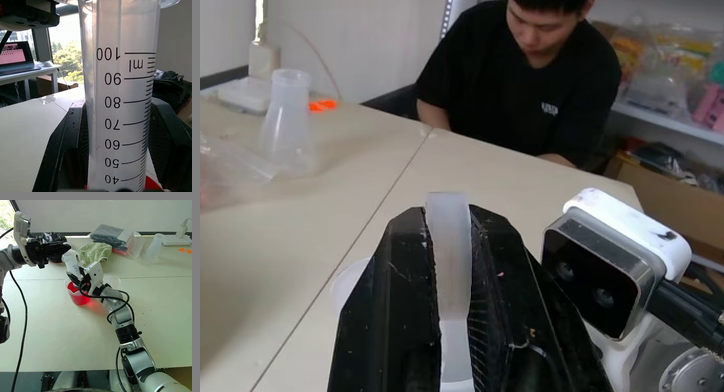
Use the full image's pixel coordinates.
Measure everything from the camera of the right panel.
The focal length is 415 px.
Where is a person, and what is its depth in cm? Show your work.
Position in the image: (539, 70)
Edges: (460, 14), (617, 61)
Apparent size = √((617 - 460)² + (61 - 14)²) = 164 px
Physical size ≈ 38.8 cm
Depth = focal length × physical size / apparent size = 415 × 38.8 / 164 = 98.2 cm
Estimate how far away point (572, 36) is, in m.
0.95
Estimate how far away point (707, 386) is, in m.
0.23
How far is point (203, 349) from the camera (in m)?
0.31
